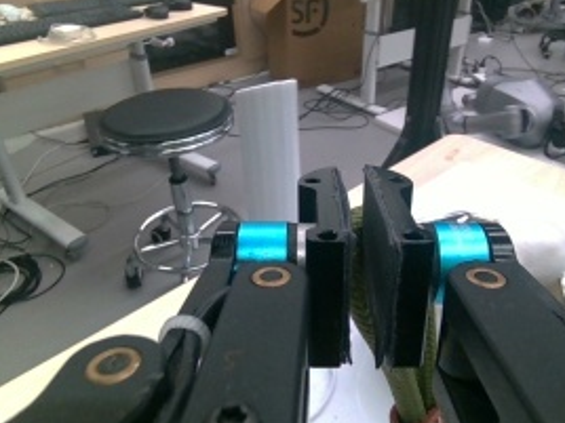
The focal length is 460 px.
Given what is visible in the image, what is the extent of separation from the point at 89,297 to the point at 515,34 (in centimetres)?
364.5

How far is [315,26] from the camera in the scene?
254.0 centimetres

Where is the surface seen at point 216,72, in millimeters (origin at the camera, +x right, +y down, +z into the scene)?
(-402, -854, 2821)

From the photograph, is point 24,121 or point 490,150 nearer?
point 490,150

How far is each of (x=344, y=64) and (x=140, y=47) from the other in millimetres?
1355

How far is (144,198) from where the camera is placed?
176.3 cm

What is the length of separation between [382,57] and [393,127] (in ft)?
1.126

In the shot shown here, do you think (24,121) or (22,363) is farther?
(24,121)

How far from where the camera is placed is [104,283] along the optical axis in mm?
1389

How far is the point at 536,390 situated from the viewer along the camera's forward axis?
1.97 inches

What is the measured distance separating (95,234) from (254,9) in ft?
5.808

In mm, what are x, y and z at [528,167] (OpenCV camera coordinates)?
(348, -63, 625)

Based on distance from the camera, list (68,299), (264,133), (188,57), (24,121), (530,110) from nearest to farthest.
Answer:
1. (264,133)
2. (68,299)
3. (24,121)
4. (530,110)
5. (188,57)

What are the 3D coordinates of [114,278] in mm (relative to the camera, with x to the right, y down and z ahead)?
(-498, 201, 1404)

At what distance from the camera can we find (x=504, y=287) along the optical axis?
2.69 inches

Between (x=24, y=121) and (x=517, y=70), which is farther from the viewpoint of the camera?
(x=517, y=70)

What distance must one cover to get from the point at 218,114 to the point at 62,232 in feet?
2.434

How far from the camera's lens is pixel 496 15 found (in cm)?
355.6

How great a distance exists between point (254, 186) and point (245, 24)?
2852 millimetres

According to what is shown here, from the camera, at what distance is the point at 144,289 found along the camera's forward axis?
4.458ft

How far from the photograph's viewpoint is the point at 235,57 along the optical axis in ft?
9.309

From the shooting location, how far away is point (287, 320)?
0.064 m

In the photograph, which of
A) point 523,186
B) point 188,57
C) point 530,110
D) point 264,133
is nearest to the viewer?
point 264,133
